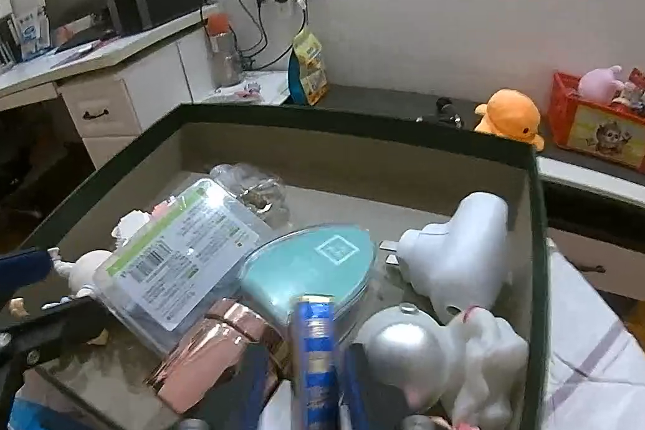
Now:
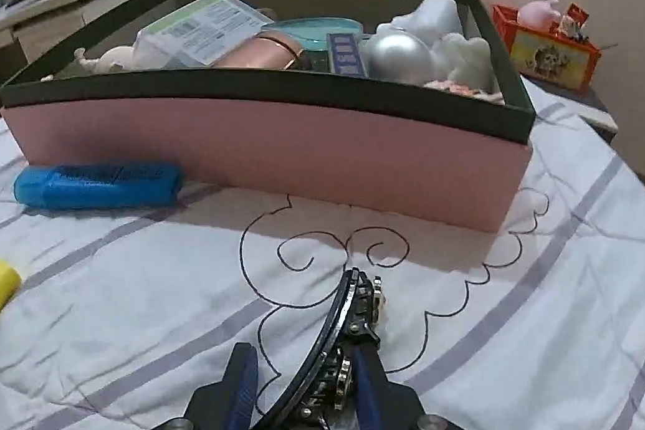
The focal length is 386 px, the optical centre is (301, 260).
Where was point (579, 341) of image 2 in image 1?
out of view
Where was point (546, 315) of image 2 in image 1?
out of view
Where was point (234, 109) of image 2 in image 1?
out of view
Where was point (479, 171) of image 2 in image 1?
out of view
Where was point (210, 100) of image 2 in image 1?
out of view
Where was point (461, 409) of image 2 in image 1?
out of view
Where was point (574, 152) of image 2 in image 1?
out of view
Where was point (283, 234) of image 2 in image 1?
out of view
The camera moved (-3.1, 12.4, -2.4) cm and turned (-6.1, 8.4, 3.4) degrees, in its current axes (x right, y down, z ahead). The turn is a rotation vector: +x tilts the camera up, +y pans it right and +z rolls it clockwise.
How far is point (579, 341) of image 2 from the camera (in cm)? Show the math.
In image 1: out of view, so can't triangulate
Depth by eye ≈ 11.4 cm
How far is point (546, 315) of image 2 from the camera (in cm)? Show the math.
In image 1: out of view, so can't triangulate
Depth by eye ≈ 12.2 cm
